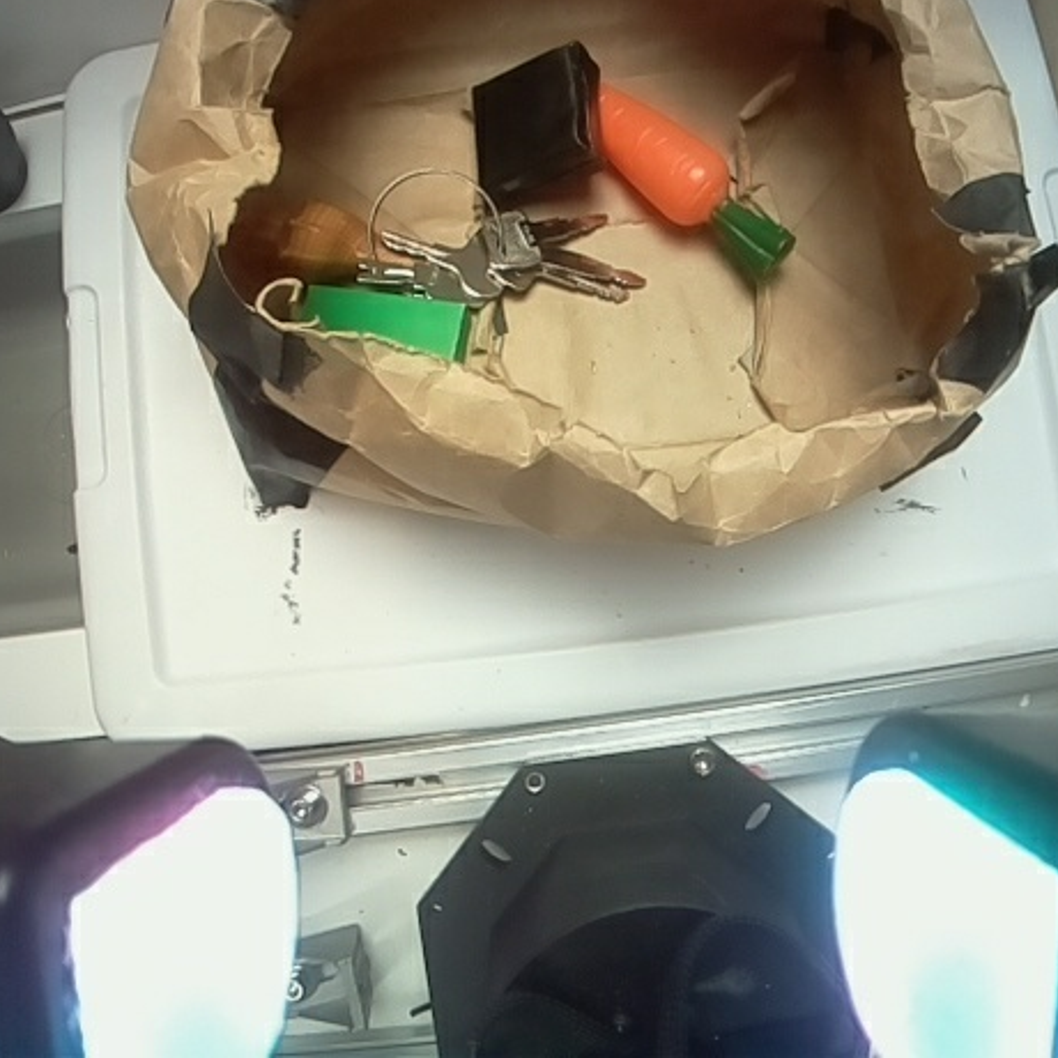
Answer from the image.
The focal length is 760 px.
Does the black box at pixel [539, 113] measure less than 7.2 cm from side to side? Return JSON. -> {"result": true}
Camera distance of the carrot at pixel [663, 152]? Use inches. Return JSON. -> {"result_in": 11.0}
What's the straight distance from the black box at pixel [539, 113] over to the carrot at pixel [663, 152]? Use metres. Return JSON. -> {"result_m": 0.048}
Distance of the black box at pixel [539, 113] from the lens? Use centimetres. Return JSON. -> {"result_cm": 27.5}
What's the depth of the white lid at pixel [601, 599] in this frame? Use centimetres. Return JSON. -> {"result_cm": 28.7}
